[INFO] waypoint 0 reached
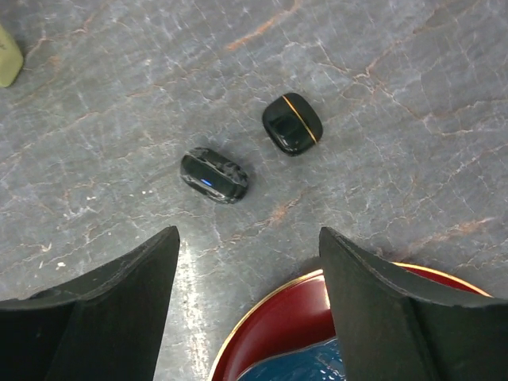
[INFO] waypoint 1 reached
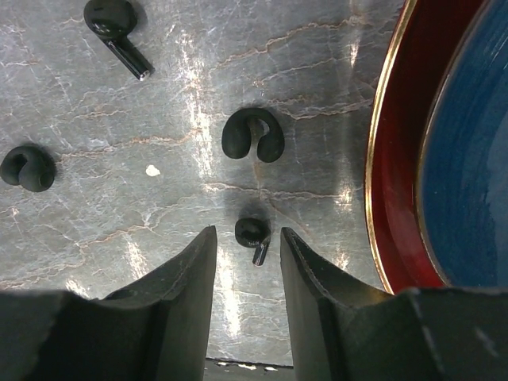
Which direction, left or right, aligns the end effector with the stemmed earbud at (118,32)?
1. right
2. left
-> 2
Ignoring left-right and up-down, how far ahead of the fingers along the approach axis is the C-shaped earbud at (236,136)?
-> 0.7 in
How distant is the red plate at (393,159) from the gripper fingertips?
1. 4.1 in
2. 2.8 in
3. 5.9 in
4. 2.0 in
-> 2
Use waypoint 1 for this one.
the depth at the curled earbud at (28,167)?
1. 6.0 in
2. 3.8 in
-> 1
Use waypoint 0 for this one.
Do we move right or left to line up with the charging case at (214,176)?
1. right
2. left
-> 2
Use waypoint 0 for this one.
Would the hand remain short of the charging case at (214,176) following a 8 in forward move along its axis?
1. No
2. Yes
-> 1
